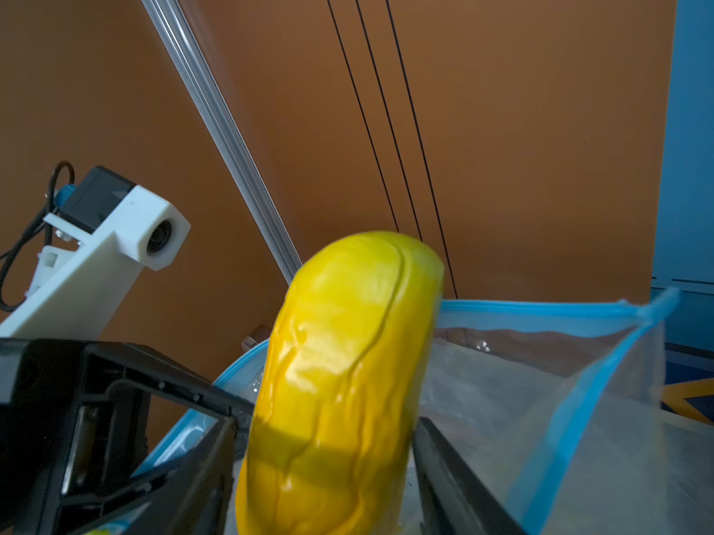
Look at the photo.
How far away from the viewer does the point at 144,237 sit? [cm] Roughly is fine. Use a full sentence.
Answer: The point at 144,237 has a depth from the camera of 14 centimetres.
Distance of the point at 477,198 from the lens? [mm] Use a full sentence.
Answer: Seen from the camera, the point at 477,198 lies at a depth of 386 millimetres.
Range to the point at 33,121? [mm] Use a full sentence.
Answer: Looking through the camera, the point at 33,121 is about 403 millimetres away.
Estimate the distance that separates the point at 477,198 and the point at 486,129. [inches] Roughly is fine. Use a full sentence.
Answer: The segment joining the point at 477,198 and the point at 486,129 has a length of 3 inches.
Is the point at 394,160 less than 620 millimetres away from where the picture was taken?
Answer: yes
